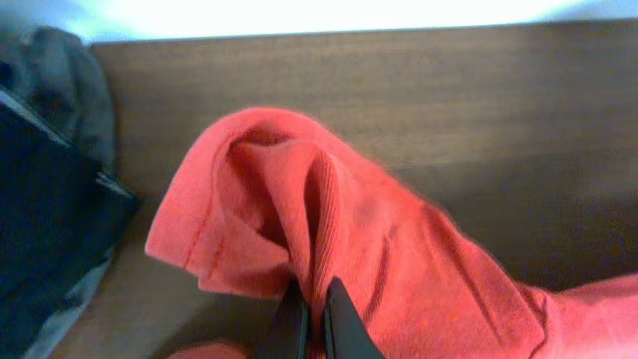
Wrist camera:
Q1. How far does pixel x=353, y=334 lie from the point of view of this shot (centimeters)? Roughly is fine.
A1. 6

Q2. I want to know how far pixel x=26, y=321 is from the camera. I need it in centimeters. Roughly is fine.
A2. 19

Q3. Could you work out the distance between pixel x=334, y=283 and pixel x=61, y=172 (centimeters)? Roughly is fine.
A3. 20

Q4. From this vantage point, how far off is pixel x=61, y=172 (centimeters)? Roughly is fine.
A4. 19

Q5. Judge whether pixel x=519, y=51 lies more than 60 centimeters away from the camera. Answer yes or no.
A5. No

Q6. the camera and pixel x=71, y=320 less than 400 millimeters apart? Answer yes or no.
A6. Yes

